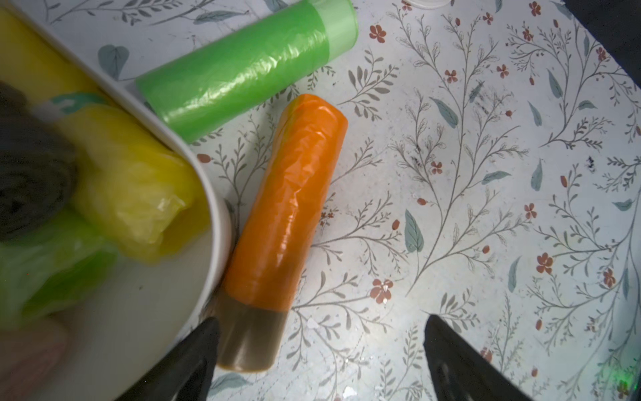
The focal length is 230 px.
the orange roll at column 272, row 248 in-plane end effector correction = 25 millimetres to the left, then 12 millimetres up
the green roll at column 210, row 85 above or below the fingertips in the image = above
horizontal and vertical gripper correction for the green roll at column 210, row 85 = 64 millimetres to the left, then 85 millimetres up
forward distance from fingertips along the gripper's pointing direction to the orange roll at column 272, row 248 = 34 millimetres
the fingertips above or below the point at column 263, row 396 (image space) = above
